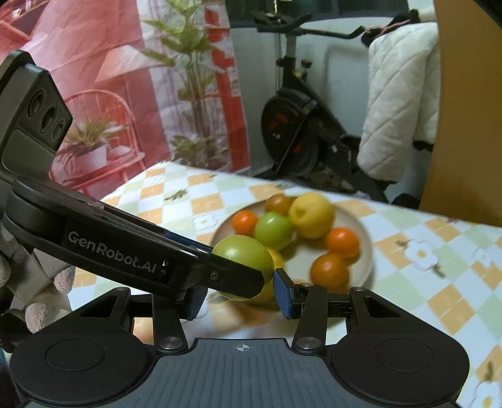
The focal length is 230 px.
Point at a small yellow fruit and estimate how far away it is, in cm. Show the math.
Pixel: (311, 213)
Edges: (302, 194), (323, 235)
Size in pixels = √((323 - 302)² + (235 - 194)²) = 46 px
Actual size ≈ 5.5 cm
Distance = focal length · actual size / size in pixels = 230 · 5.5 / 46 = 27.5 cm
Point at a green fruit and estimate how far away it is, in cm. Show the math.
Pixel: (274, 228)
Edges: (257, 223), (291, 238)
Size in pixels = √((291 - 257)² + (238 - 223)²) = 37 px
Actual size ≈ 4.5 cm
Distance = focal length · actual size / size in pixels = 230 · 4.5 / 37 = 28.0 cm
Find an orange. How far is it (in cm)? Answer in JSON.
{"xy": [342, 241], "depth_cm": 24.7}
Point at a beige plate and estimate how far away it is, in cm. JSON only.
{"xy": [302, 252], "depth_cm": 27.9}
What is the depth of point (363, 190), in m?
0.932
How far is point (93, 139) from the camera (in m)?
0.759
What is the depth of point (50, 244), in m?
0.059
